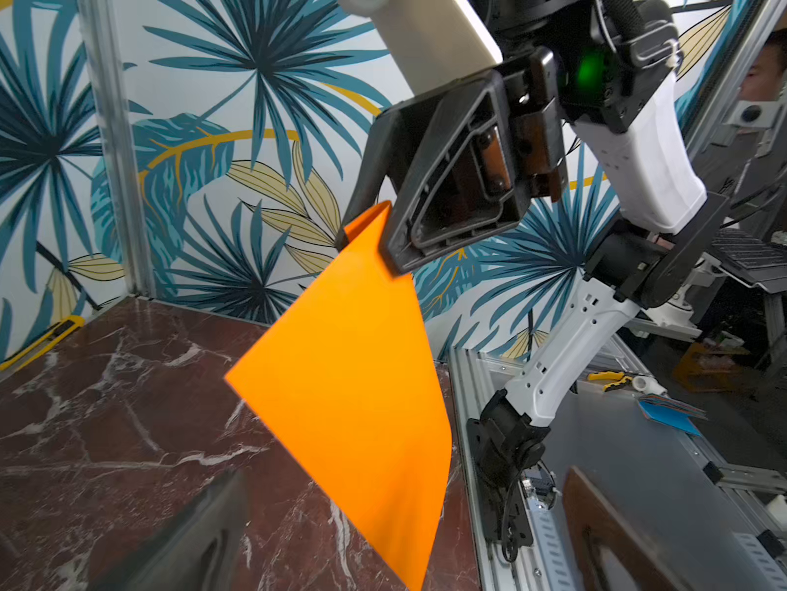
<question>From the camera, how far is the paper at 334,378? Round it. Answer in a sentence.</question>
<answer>The paper at 334,378 has a depth from the camera of 10 centimetres.</answer>
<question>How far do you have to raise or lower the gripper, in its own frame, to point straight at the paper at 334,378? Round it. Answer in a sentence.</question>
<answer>To line the gripper up with the paper at 334,378 in its own frame, it must move 2 centimetres up.</answer>
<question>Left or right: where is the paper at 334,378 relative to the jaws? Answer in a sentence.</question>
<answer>To center on the paper at 334,378, the arm must translate left.</answer>
